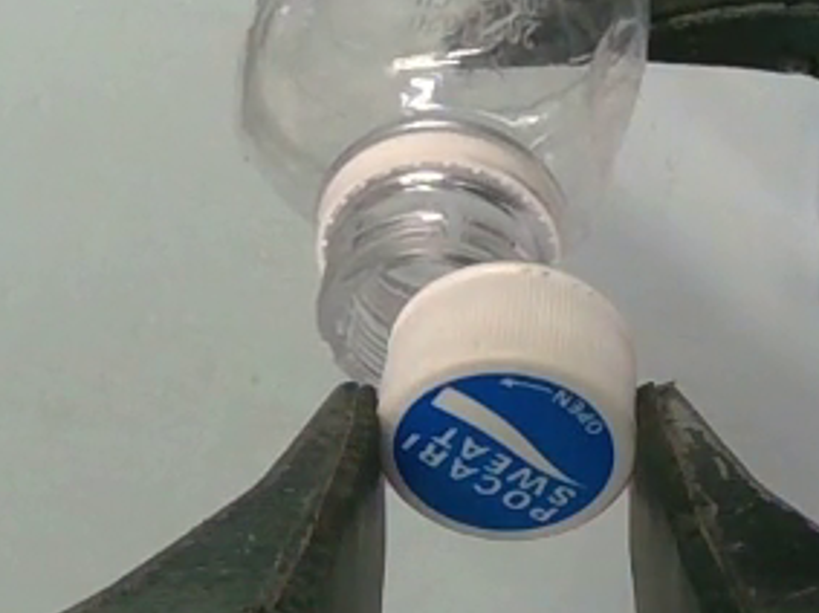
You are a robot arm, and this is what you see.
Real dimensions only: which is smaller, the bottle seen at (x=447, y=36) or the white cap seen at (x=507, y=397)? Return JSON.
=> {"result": "white cap"}
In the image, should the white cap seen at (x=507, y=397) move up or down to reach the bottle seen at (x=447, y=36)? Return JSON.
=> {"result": "up"}
